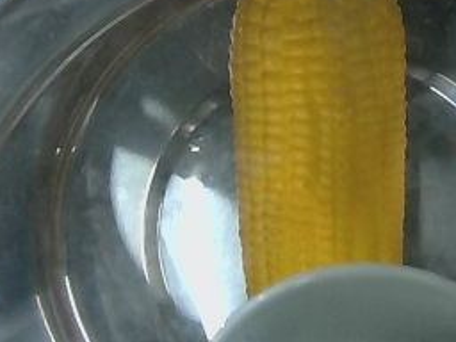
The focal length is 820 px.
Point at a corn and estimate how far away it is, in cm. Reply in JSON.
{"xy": [317, 38], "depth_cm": 22.1}
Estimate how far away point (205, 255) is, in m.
0.292
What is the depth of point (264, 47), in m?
0.225
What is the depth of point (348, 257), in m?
0.233
